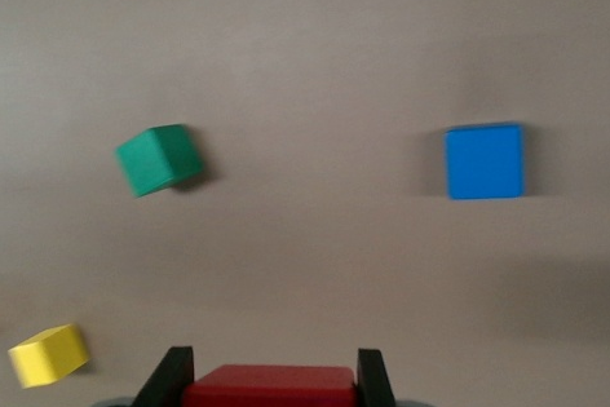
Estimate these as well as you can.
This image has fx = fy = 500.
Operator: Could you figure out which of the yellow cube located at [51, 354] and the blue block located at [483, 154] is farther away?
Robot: The yellow cube.
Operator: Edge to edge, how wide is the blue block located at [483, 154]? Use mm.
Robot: 50 millimeters.
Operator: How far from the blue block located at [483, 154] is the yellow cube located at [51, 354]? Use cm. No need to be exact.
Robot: 51 centimeters.
